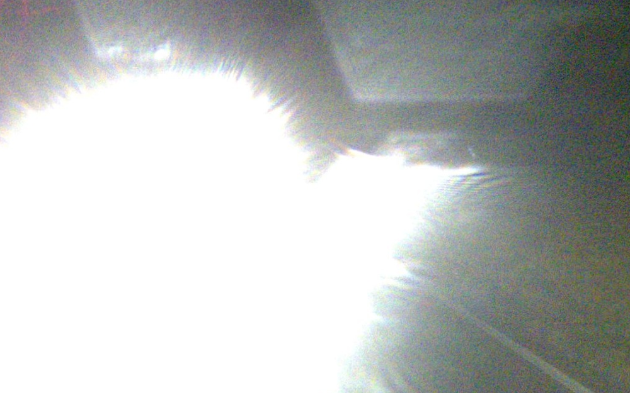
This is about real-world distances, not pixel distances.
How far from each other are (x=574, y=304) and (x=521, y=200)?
1012 inches

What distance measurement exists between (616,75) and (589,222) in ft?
10.5

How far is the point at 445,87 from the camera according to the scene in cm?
7787

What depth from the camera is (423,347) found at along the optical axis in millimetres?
18595

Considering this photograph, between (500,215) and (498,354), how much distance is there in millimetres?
30295

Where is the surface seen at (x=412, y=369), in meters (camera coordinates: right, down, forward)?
(0.78, 1.37, 17.12)

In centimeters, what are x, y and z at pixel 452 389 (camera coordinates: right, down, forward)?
(99, 138, 1552)

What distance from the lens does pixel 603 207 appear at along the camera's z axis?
36691mm

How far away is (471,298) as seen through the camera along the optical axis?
2632 centimetres

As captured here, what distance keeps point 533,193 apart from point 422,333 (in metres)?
27.5

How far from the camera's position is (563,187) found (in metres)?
45.0

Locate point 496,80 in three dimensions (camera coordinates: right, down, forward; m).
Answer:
(5.55, -3.53, 66.12)

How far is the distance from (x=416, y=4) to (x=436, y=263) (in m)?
33.9

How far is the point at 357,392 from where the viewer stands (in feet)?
50.2

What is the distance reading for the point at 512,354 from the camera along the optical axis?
18361 millimetres

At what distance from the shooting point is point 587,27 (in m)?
40.7

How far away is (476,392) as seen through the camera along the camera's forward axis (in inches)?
605
